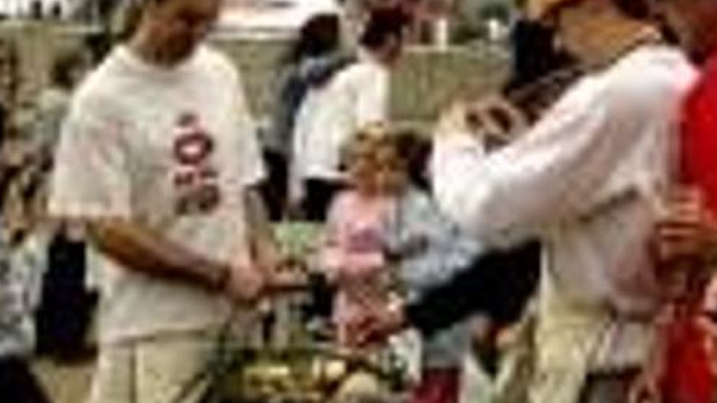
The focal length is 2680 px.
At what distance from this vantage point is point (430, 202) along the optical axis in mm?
7640

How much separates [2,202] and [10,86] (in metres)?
5.22

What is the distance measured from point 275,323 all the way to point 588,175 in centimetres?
342

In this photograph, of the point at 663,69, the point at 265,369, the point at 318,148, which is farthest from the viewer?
the point at 318,148

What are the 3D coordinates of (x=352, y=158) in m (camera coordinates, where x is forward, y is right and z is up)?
(8.22, -0.02, 0.13)

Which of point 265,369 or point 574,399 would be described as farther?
point 265,369

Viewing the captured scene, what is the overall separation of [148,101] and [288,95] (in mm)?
6906

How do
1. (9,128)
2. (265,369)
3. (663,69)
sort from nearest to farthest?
(663,69) → (265,369) → (9,128)

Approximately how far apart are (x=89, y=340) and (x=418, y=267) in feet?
15.6

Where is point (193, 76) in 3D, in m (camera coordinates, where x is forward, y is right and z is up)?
(5.60, -0.34, 0.26)

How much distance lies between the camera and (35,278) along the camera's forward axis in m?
9.49

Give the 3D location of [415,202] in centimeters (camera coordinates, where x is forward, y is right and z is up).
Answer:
(775, 17, 0)

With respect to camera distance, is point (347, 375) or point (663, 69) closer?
point (663, 69)

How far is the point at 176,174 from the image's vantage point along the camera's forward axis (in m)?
5.51

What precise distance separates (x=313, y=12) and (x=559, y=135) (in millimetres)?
10059

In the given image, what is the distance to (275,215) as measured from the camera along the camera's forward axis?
12.3 meters

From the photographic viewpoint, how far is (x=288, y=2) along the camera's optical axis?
64.9 feet

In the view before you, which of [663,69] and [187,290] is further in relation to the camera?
[187,290]

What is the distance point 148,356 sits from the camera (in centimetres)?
554

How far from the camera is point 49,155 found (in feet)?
39.5

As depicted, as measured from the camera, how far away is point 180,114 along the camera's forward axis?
5.54 meters

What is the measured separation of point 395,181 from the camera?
7.86m

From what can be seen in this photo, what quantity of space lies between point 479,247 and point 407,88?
13658 millimetres
